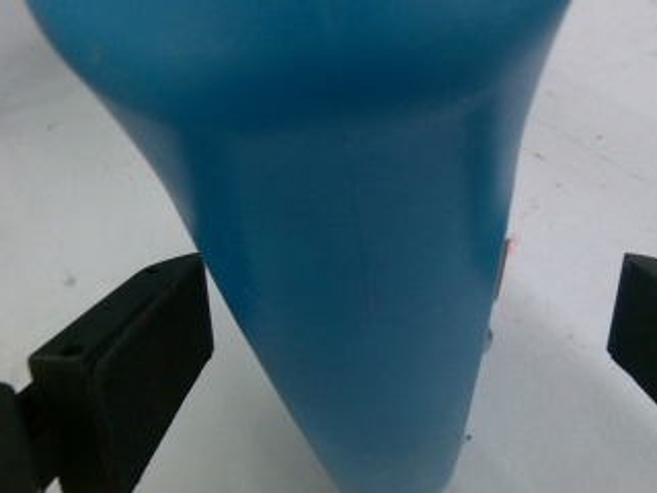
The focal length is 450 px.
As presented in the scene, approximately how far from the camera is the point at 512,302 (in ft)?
0.586

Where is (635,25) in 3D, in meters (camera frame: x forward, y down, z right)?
(0.281, -0.148, 0.205)

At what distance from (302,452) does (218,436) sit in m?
0.033

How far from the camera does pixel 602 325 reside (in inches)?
6.56

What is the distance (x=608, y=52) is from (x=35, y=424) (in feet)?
1.087

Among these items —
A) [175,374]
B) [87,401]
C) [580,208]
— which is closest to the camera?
[87,401]

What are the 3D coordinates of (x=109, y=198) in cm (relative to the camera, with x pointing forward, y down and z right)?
(26.0, -2.7, -12.2)

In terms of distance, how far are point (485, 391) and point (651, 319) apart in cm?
8.9

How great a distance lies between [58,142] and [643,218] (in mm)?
340

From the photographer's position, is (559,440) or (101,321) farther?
(559,440)

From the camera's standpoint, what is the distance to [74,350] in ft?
0.215

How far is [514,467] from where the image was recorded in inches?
5.68

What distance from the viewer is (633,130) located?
22.4 centimetres

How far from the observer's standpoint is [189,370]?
9.0 cm

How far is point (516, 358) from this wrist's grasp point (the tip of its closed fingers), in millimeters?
84

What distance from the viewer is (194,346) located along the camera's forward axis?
0.092m

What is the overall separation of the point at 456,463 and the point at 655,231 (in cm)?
13.6

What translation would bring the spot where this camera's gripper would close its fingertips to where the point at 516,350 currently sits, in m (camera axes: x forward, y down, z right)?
(0.056, 0.032, 0.054)

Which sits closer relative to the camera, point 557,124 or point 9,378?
point 9,378

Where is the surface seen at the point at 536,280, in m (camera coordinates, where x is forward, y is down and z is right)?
(0.183, 0.014, 0.089)

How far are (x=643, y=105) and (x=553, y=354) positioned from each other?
0.545ft

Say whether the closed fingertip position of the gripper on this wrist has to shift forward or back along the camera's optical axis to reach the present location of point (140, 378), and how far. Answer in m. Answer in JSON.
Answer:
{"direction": "back", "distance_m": 0.039}

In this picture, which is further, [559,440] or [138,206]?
[138,206]

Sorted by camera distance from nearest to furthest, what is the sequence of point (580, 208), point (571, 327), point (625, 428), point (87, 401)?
point (87, 401)
point (625, 428)
point (571, 327)
point (580, 208)

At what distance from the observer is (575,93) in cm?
24.8

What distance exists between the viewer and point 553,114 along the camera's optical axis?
0.788ft

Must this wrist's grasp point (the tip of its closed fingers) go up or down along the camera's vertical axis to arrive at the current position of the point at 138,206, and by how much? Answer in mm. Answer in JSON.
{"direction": "up", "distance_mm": 30}
